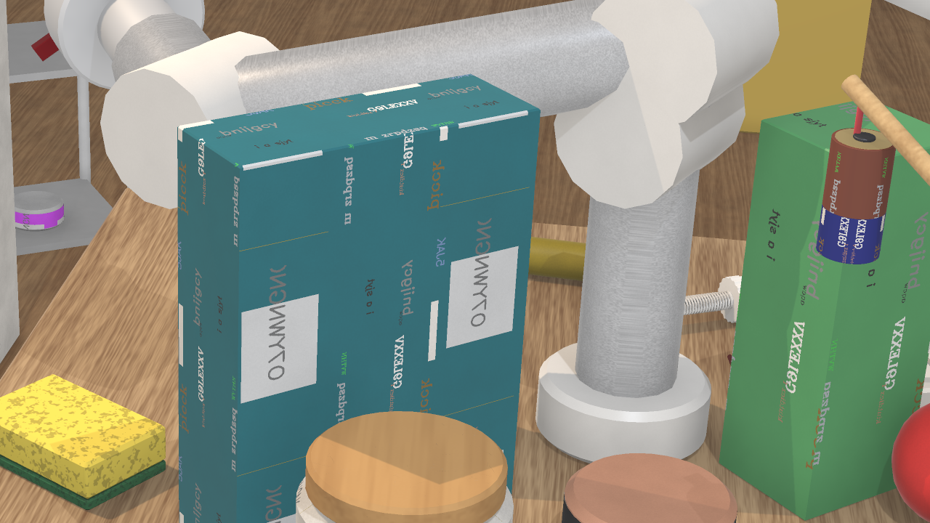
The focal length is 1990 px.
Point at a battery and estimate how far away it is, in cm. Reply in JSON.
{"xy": [855, 196], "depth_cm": 79.7}
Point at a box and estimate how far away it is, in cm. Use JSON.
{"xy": [825, 327], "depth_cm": 98.3}
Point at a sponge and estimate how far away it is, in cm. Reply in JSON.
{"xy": [78, 442], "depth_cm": 100.4}
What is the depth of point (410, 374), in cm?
89.5
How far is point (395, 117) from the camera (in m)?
0.861
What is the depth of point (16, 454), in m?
1.017
